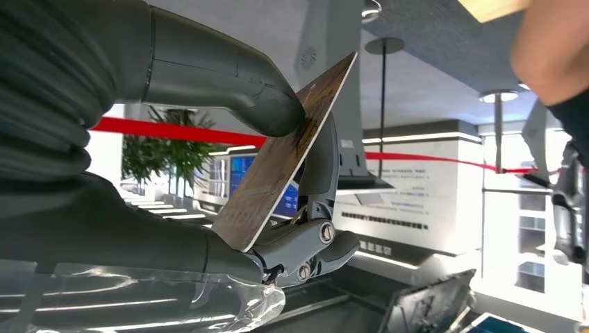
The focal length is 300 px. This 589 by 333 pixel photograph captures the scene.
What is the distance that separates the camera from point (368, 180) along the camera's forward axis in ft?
4.075

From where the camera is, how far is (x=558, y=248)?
1537 mm

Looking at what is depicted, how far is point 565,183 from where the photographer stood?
5.097 feet
